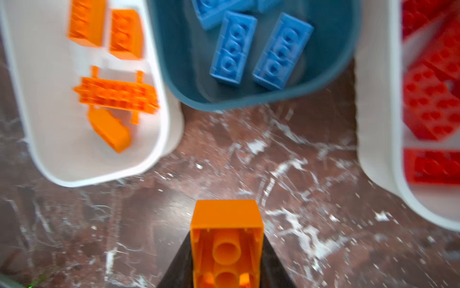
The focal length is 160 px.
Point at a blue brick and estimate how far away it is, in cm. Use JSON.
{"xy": [291, 33], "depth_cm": 16.3}
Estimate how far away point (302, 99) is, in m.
0.189
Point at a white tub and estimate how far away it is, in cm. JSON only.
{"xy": [72, 156], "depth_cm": 20.0}
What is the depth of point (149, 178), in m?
0.226
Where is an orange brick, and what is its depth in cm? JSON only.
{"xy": [87, 10], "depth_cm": 20.4}
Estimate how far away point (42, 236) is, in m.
0.262
